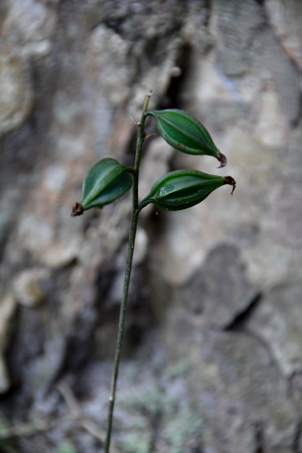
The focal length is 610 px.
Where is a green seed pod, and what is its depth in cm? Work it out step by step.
Location: (183, 189)
Edge pixels: (139, 204), (231, 178)
Apparent span = √((231 - 139)² + (204 - 178)²) = 96 px
True span ≈ 2.4 cm
Distance = focal length × true span / apparent span = 610 × 2.4 / 96 = 15.2 cm
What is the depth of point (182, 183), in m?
0.15
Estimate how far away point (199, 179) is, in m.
0.15
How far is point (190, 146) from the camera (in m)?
0.15
